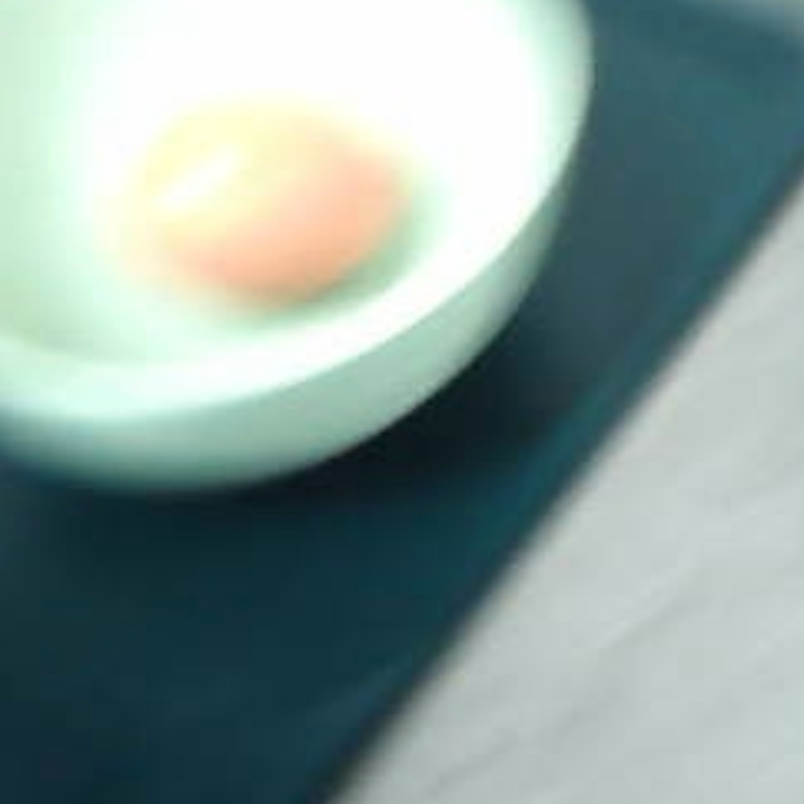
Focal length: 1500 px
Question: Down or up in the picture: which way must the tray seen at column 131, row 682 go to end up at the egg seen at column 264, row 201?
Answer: up

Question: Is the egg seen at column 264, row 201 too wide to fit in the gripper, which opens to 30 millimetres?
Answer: yep

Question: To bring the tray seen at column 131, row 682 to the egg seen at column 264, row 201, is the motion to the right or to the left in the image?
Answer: right

